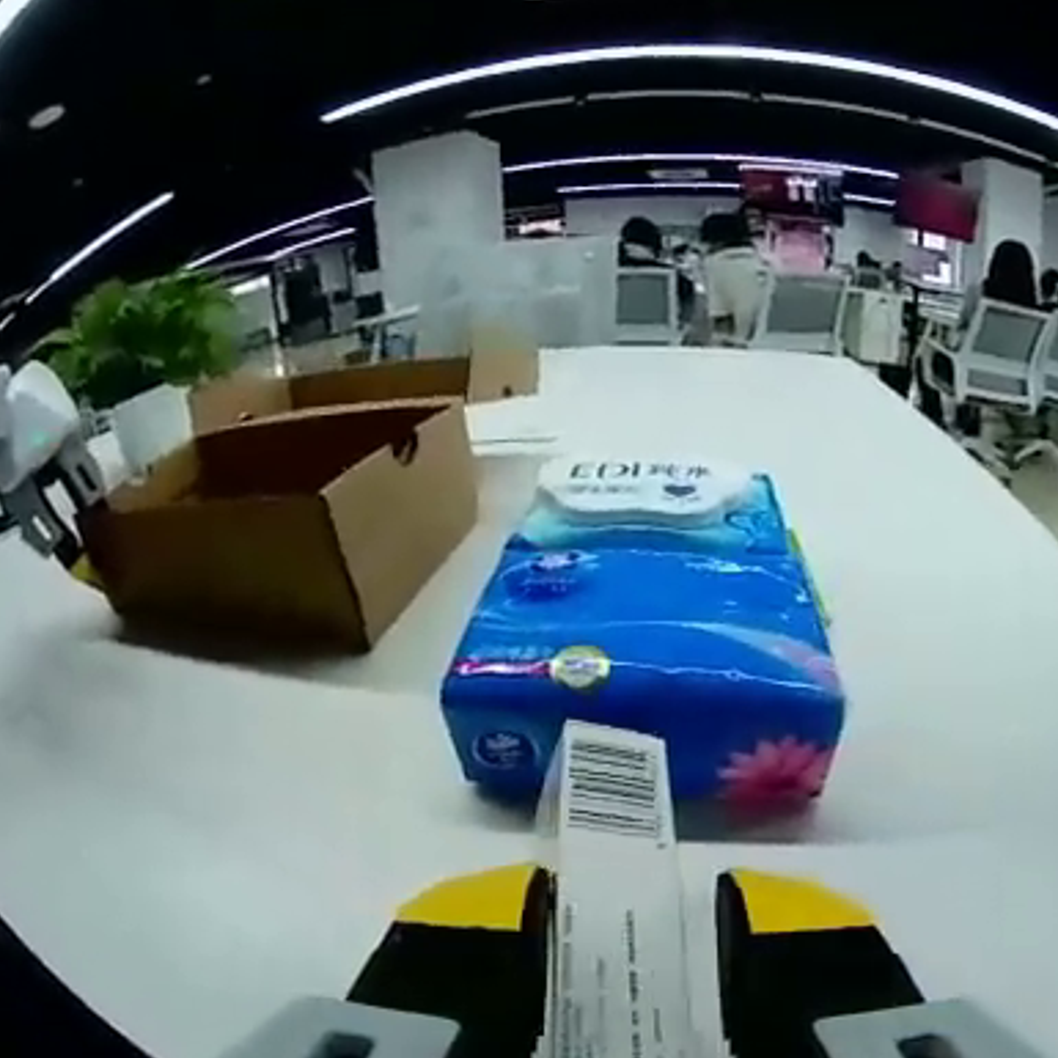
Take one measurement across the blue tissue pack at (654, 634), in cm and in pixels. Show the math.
Physical size ~ 12.9 cm
Opposite edges: (471, 618), (830, 650)
Size in the image = sqrt((830 - 471)**2 + (650 - 618)**2) = 360 px
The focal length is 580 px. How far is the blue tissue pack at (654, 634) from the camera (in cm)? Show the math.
Depth = focal length * physical size / size in the image = 580 * 12.9 / 360 = 20.8 cm
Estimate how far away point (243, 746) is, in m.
0.235
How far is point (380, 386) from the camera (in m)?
0.521
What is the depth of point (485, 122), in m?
3.998
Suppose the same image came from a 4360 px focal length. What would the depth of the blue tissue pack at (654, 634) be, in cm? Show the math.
Depth = focal length * physical size / size in the image = 4360 * 12.9 / 360 = 156.2 cm
